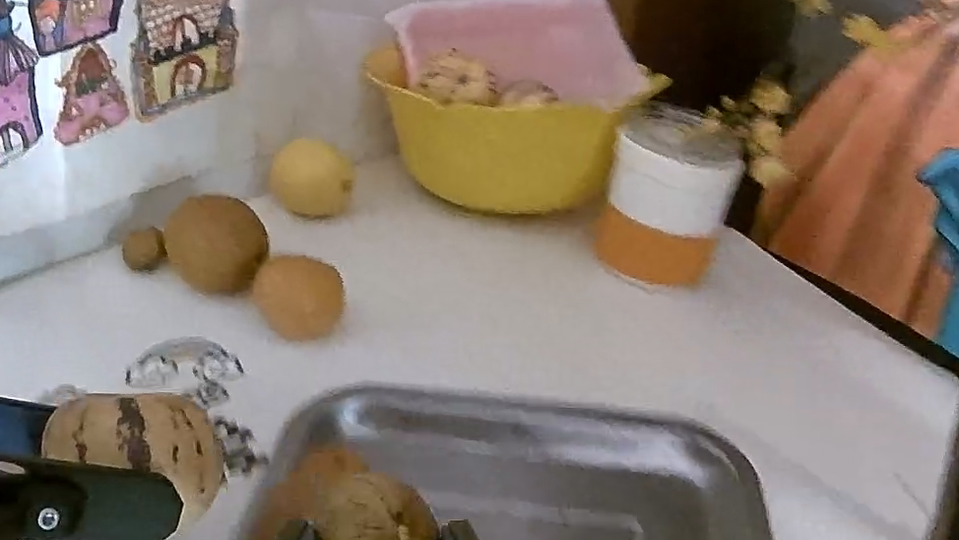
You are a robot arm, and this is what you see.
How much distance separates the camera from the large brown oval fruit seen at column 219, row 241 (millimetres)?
Roughly 393 mm.
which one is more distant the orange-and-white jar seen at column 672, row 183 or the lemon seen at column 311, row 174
The lemon.
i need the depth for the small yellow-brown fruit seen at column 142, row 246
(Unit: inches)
Roughly 16.7 in.
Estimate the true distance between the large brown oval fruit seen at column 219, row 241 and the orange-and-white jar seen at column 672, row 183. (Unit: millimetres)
Roughly 269 mm.
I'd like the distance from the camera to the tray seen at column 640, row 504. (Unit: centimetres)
Roughly 30.1 cm.
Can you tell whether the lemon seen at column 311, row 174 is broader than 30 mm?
Yes.
